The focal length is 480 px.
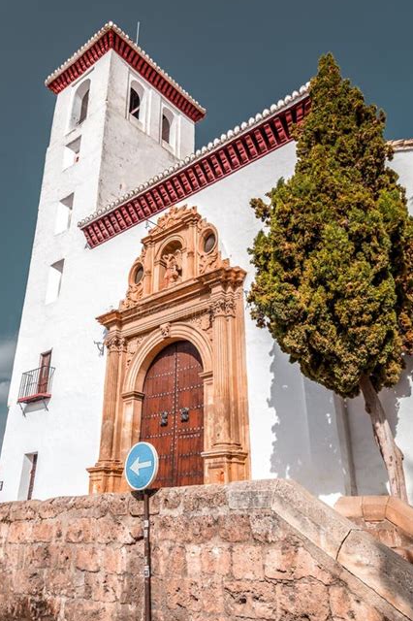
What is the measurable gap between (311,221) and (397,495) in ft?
10.1

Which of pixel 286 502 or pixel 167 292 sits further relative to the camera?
pixel 167 292

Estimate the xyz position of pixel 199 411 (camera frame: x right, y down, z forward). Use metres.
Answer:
(-0.12, 1.65, 7.80)

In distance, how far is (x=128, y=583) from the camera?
3558 millimetres

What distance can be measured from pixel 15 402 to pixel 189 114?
11.7 metres

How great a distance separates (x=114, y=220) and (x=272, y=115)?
4.38m

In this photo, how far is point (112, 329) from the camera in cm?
950

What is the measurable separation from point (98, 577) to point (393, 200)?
4853mm

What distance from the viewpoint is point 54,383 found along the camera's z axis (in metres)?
10.2

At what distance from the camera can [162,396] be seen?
8.62 meters

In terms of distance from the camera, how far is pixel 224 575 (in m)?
3.08

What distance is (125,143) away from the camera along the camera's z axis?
528 inches

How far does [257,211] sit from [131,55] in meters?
11.2

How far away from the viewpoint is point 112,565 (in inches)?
145

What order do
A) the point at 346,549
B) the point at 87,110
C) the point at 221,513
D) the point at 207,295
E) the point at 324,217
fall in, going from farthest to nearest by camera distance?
the point at 87,110 > the point at 207,295 > the point at 324,217 > the point at 221,513 > the point at 346,549

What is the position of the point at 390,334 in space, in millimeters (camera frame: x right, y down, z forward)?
(2025, 260, 5248)

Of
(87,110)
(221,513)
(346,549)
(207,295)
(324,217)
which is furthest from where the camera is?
(87,110)

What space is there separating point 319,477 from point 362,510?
66.6 inches

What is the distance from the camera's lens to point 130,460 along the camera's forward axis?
383 centimetres

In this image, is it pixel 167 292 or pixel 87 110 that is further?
pixel 87 110

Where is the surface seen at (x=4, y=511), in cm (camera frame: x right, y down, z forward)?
(-206, 204, 486)

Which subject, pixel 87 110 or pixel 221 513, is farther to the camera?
pixel 87 110

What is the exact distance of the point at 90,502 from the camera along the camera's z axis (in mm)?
4009
